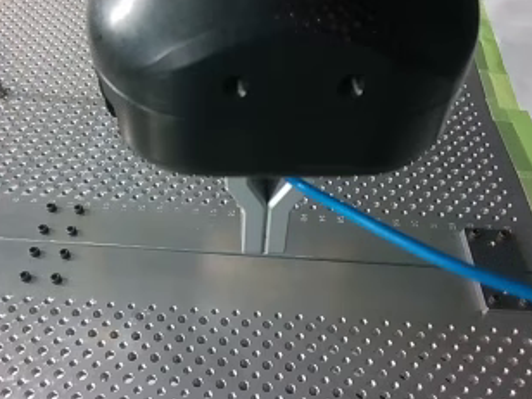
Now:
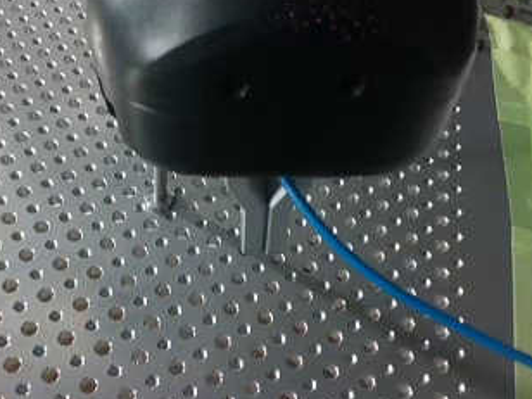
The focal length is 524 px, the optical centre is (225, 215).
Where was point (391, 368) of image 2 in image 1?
out of view
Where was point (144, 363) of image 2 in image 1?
out of view
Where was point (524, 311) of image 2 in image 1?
out of view
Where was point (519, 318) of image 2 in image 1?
out of view
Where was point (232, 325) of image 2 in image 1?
out of view
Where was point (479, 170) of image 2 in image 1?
out of view
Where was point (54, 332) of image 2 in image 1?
out of view
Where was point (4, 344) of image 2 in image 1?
out of view
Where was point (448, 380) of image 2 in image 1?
out of view
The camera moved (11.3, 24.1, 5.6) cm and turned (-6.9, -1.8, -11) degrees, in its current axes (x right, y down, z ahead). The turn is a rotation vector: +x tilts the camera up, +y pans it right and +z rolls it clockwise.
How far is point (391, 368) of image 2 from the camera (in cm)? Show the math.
In image 1: out of view, so can't triangulate
Depth by eye ≈ 29.0 cm
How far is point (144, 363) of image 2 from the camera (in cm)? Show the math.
In image 1: out of view, so can't triangulate
Depth by eye ≈ 27.6 cm
